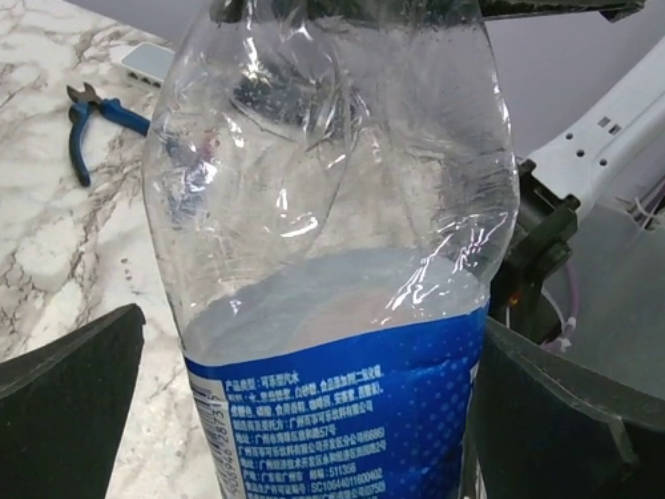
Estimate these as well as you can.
**In this picture, how far from the camera is the point at (x=535, y=103)? I need it in centimetres.**
70.7 cm

**In this picture, how far from the camera is the point at (x=478, y=204)? I need it in centimetres.**
10.2 cm

**In this picture, how far from the camera is the point at (x=430, y=341)? I need it in centimetres.**
9.7 cm

**In this picture, how far from the camera is the point at (x=230, y=39)? I need it in centimetres.**
8.3 cm

**In this picture, how far from the camera is the point at (x=482, y=170)? I need it in centimetres.**
10.0 cm

**In this picture, how far from the camera is the point at (x=146, y=96)? I need it in centimetres.**
60.6 cm

**Estimate, in the real 3D scene, the distance from the point at (x=230, y=39) to the point at (x=146, y=96). I need it in centimetres.**
58.0 cm

